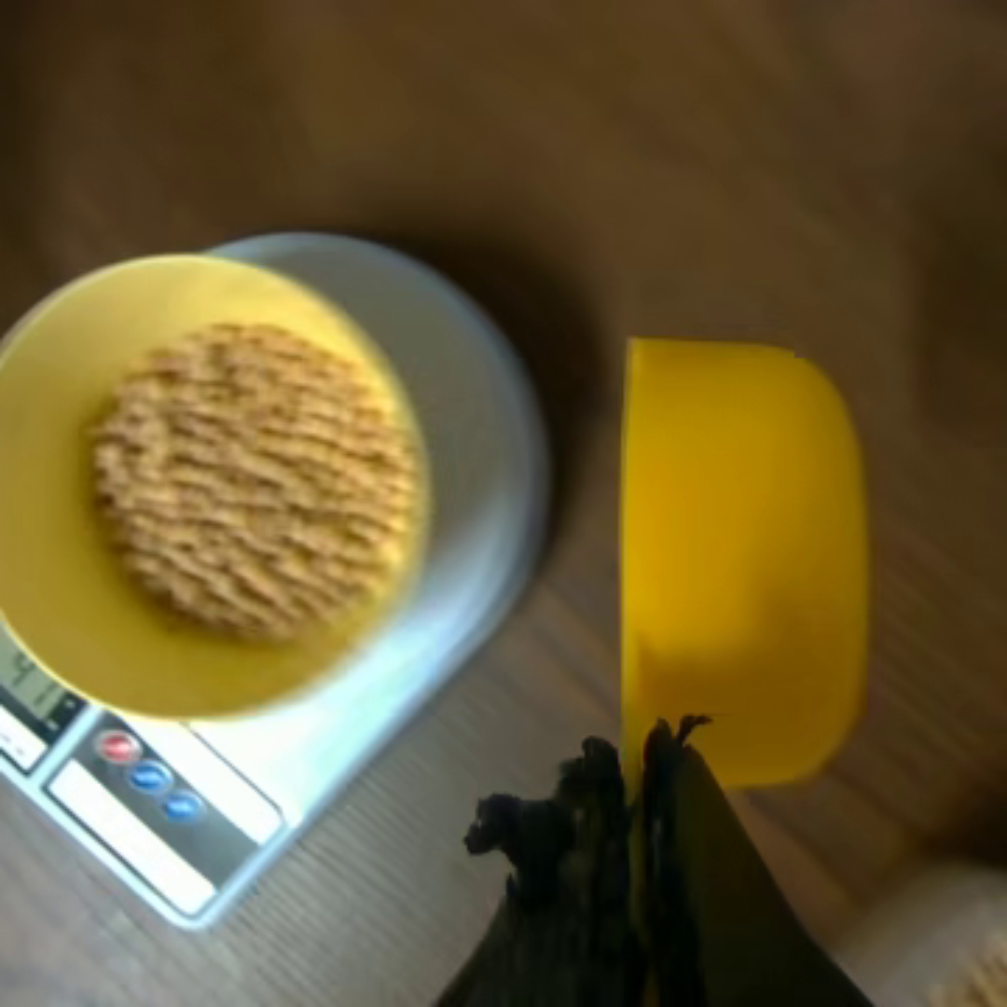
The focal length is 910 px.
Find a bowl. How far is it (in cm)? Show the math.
Location: (152, 667)
Edges: (107, 267), (276, 699)
Apparent size = √((276 - 107)² + (699 - 267)²) = 464 px
Physical size ≈ 11.8 cm
Depth = focal length · physical size / apparent size = 910 · 11.8 / 464 = 23.1 cm
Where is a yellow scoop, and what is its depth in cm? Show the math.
Location: (742, 474)
Edges: (744, 345), (744, 784)
Apparent size = 784 - 345 = 439 px
Physical size ≈ 6.1 cm
Depth = focal length · physical size / apparent size = 910 · 6.1 / 439 = 12.6 cm
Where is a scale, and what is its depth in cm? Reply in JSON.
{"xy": [183, 798], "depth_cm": 29.7}
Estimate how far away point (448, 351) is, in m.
0.27
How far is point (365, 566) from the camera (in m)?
0.27
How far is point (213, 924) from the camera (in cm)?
31.9
